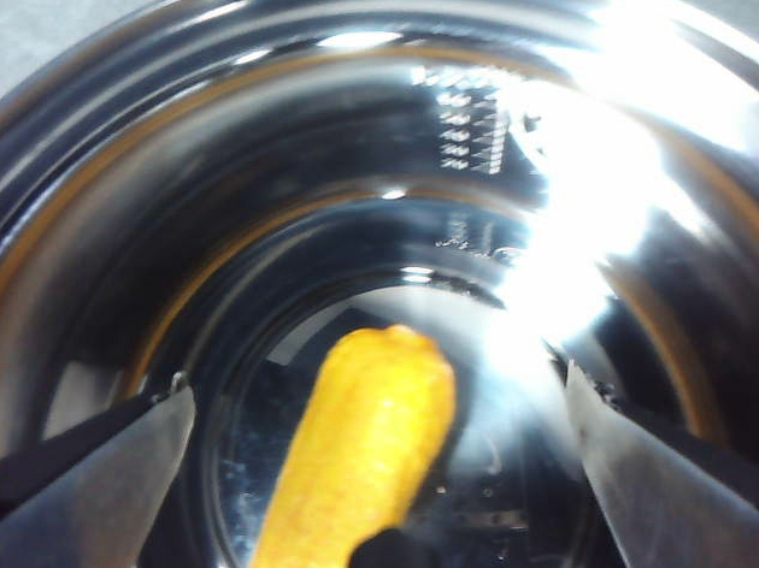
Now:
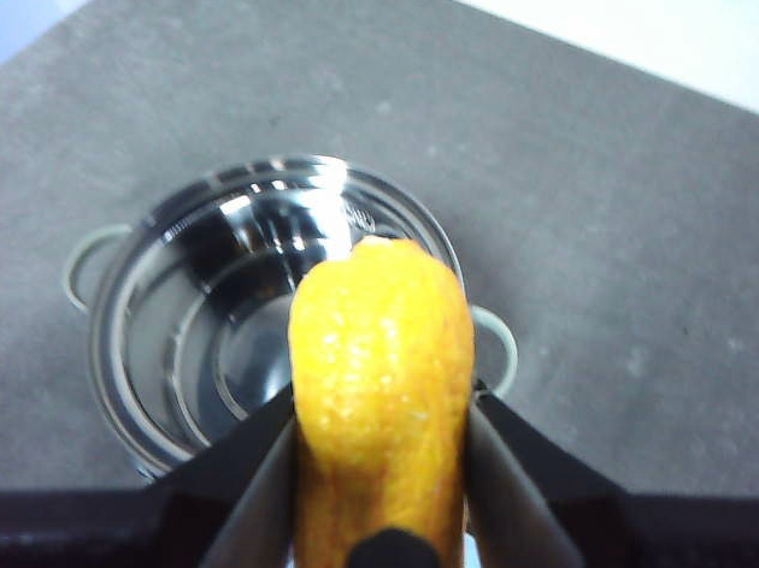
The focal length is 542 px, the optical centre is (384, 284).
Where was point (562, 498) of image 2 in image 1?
on the gripper
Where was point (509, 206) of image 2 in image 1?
out of view
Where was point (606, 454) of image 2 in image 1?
out of view
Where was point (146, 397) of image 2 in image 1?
out of view
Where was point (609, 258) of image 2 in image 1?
out of view
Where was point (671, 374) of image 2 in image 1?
out of view
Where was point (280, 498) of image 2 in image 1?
on the gripper
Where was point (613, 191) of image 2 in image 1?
out of view
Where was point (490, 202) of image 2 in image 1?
out of view
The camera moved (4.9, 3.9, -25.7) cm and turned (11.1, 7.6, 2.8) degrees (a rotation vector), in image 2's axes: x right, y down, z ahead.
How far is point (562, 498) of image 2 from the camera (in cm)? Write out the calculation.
In image 1: it moves with the camera, so can't triangulate
Depth ~ 7.8 cm
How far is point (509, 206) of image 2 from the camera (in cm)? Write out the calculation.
In image 1: out of view, so can't triangulate
Depth ~ 52.6 cm
